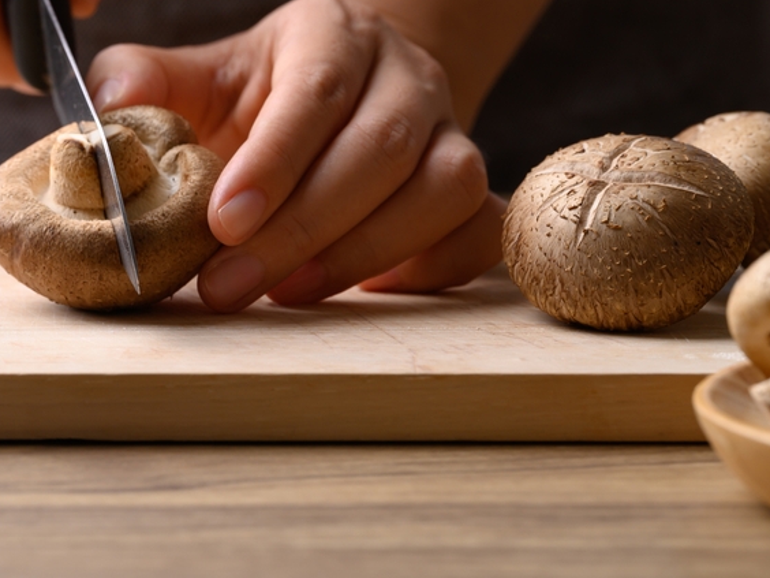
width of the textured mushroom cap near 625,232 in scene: 63 mm
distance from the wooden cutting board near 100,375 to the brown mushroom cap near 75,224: 61 mm
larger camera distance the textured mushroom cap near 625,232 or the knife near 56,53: the knife
